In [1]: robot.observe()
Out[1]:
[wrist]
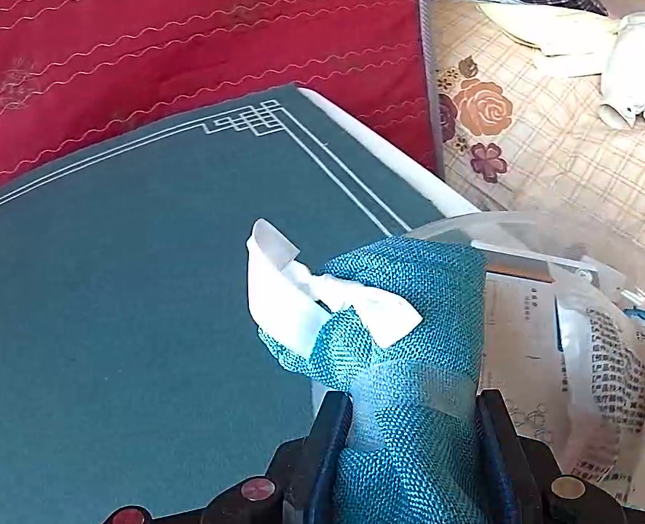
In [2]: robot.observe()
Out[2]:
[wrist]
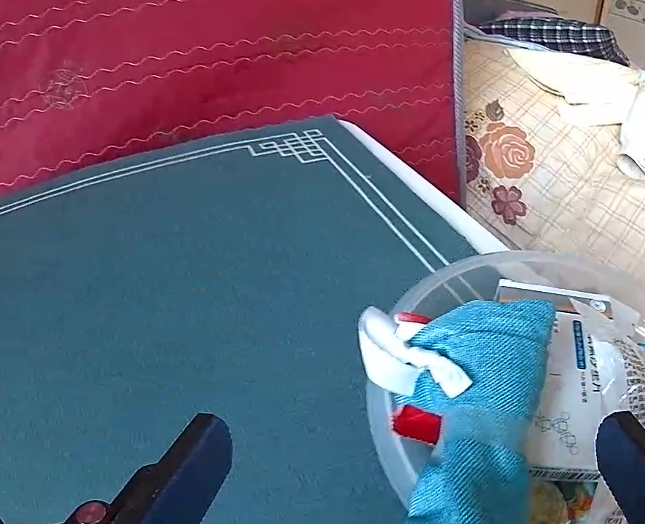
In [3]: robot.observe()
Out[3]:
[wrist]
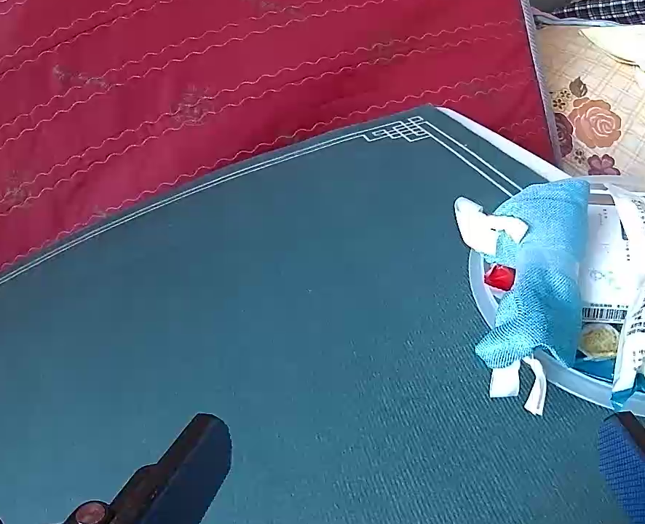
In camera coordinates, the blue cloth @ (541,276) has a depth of 19.1 centimeters.
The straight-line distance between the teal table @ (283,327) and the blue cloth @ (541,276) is 18.3 centimeters.
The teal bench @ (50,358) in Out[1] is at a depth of 23.1 centimeters.
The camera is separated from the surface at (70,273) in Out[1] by 28.2 centimeters.
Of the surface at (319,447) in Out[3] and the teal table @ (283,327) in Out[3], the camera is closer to the surface at (319,447) in Out[3].
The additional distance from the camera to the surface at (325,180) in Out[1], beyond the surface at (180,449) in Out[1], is 14.9 centimeters.
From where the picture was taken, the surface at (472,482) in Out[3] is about 18.9 centimeters away.
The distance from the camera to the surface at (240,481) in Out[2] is 19.2 centimeters.
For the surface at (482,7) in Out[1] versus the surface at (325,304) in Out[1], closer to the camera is the surface at (325,304) in Out[1].
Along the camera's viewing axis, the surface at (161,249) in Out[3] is 45.0 centimeters out.
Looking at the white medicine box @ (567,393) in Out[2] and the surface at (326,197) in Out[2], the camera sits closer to the white medicine box @ (567,393) in Out[2].
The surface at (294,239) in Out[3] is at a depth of 39.9 centimeters.
